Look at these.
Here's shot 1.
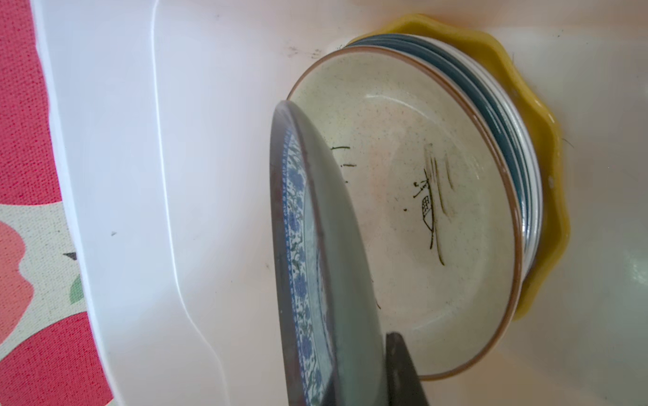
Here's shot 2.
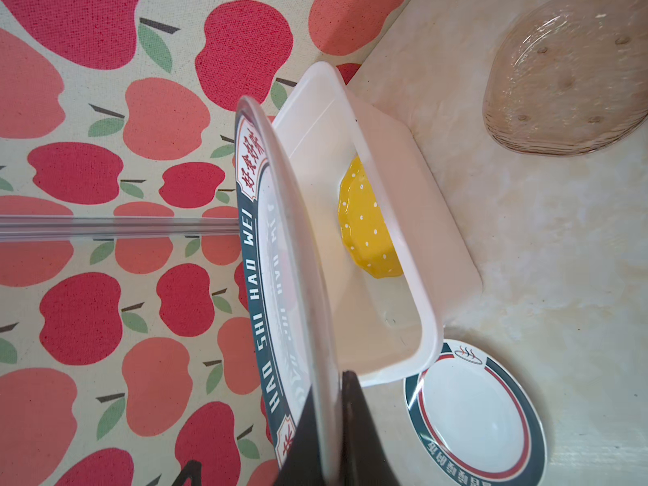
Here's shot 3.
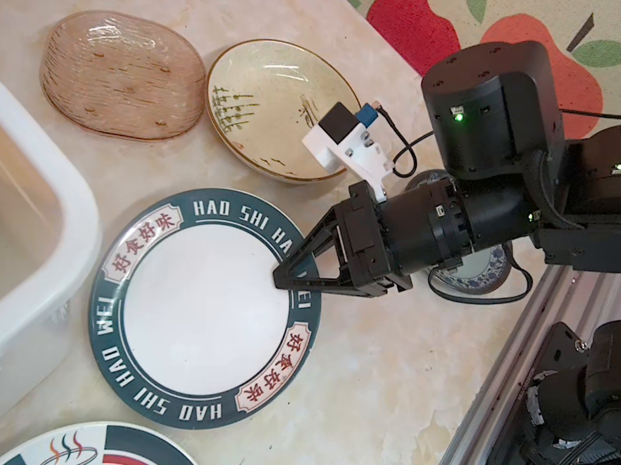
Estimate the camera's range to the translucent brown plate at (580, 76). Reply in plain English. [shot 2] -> About 26.4 centimetres from the camera.
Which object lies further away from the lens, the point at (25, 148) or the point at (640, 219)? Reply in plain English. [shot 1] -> The point at (25, 148) lies farther out.
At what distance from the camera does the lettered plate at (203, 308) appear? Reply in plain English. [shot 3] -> Somewhere near 38.0 centimetres.
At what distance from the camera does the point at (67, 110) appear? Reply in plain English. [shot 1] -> Its depth is about 19.6 centimetres.
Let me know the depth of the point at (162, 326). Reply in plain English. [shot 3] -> Roughly 36.2 centimetres.
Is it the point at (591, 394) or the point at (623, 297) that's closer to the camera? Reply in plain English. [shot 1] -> It looks like the point at (623, 297) is nearer.
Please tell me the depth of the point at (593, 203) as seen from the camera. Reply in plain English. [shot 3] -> Depth: 25.3 centimetres.
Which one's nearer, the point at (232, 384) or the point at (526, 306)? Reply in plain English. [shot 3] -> The point at (232, 384) is nearer the lens.
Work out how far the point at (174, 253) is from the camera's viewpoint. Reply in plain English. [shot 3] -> That's 39.0 centimetres.
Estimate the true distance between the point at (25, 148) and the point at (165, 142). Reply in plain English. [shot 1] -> Roughly 21.5 centimetres.
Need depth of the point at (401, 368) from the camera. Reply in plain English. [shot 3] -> Roughly 42.2 centimetres.
